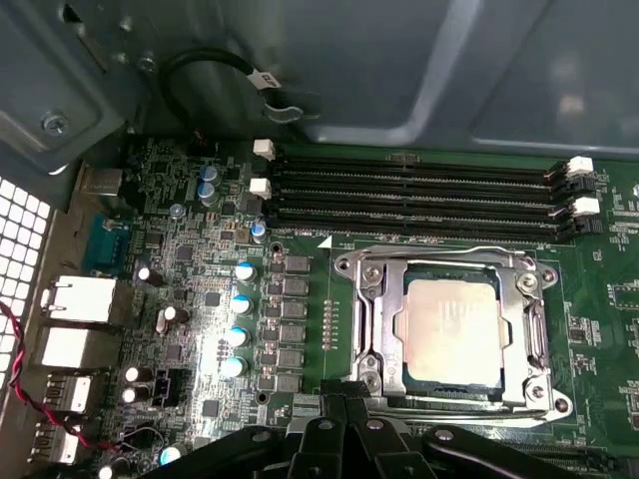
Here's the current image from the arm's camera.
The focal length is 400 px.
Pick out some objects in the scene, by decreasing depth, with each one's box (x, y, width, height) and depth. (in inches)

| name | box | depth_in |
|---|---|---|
| black RAM slot | [279, 158, 267, 28] | 7.6 |
| green motherboard | [102, 137, 537, 319] | 7.4 |
| cylindrical capacitor | [169, 204, 18, 17] | 7.4 |
| cylindrical capacitor | [200, 166, 21, 21] | 7.4 |
| cylindrical capacitor | [197, 183, 23, 24] | 7.2 |
| cylindrical capacitor | [250, 220, 17, 23] | 7.0 |
| cylindrical capacitor | [235, 261, 22, 22] | 6.8 |
| cylindrical capacitor | [137, 266, 27, 21] | 6.7 |
| cylindrical capacitor | [230, 294, 23, 21] | 6.7 |
| cylindrical capacitor | [225, 325, 26, 22] | 6.5 |
| cylindrical capacitor | [164, 306, 26, 17] | 6.5 |
| cylindrical capacitor | [221, 356, 27, 22] | 6.4 |
| cylindrical capacitor | [125, 366, 29, 16] | 6.2 |
| cylindrical capacitor | [122, 385, 29, 19] | 6.1 |
| cylindrical capacitor | [159, 443, 29, 23] | 6.0 |
| metal screw | [41, 112, 29, 25] | 5.0 |
| metal screw | [434, 430, 20, 11] | 4.2 |

